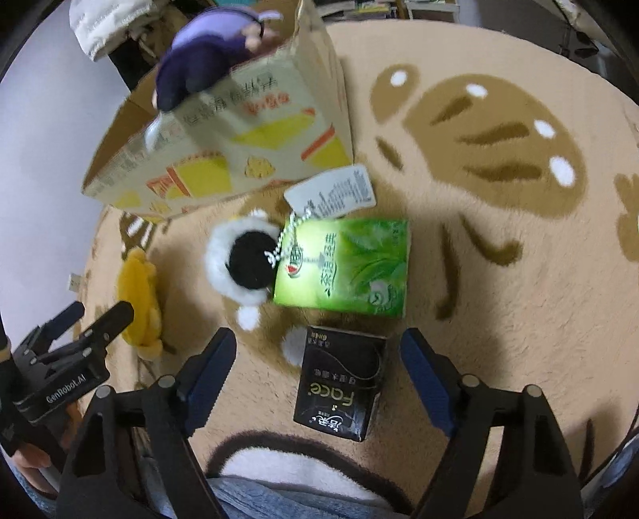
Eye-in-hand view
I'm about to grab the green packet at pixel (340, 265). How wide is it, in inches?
2.7 in
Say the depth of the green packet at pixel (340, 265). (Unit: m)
0.129 m
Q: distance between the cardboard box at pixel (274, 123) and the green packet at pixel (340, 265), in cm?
8.8 cm
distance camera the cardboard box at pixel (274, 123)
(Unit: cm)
12.1 cm
